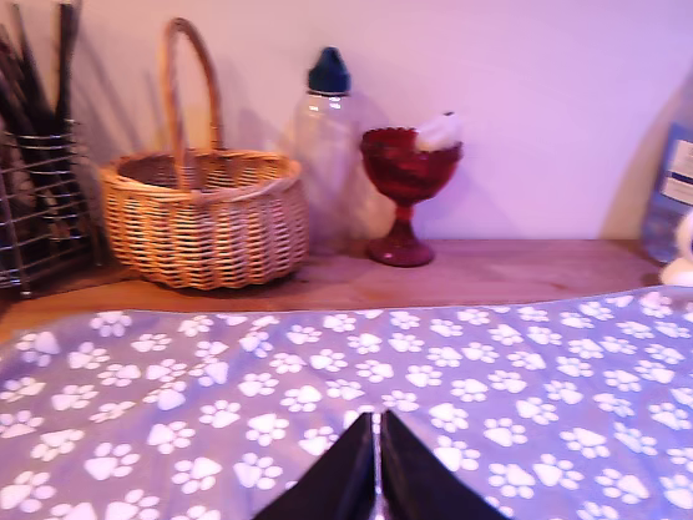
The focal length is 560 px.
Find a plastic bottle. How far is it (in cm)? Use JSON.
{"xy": [325, 131], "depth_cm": 69.6}
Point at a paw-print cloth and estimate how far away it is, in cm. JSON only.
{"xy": [591, 414], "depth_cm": 47.0}
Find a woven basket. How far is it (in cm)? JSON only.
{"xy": [208, 218], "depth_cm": 57.0}
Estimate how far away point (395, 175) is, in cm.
66.1
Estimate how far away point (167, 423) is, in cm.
43.5
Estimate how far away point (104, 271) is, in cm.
65.9
